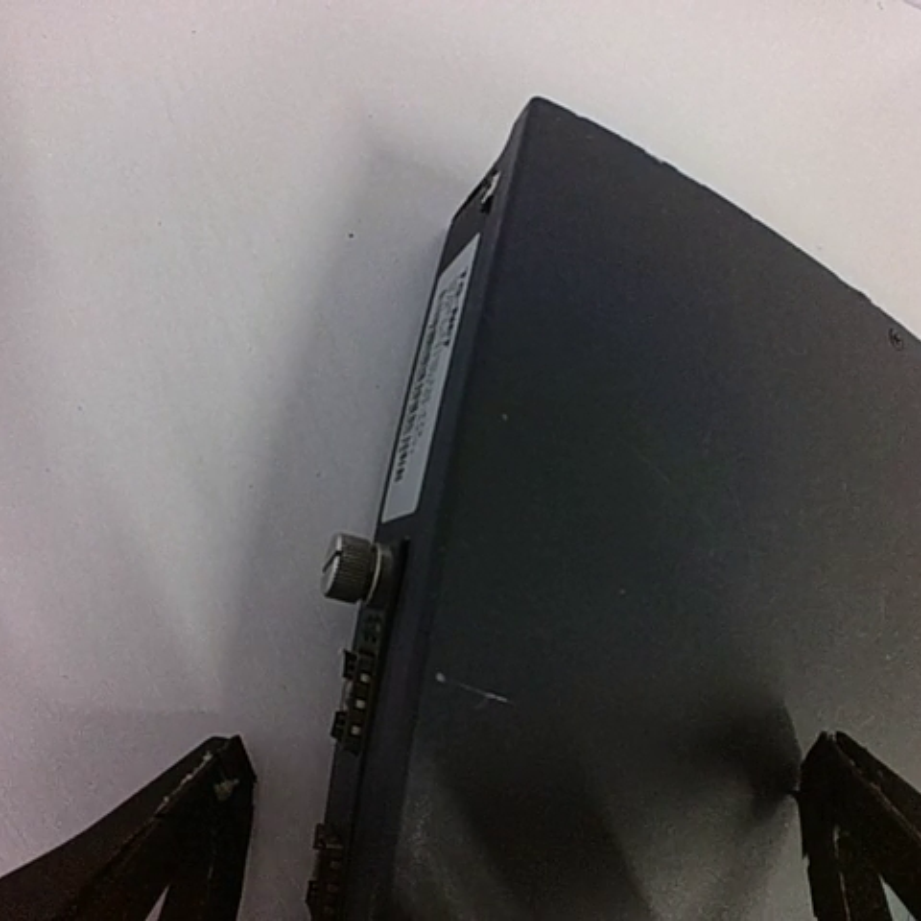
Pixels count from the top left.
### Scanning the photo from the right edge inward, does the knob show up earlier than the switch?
No.

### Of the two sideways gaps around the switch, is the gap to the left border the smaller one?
No.

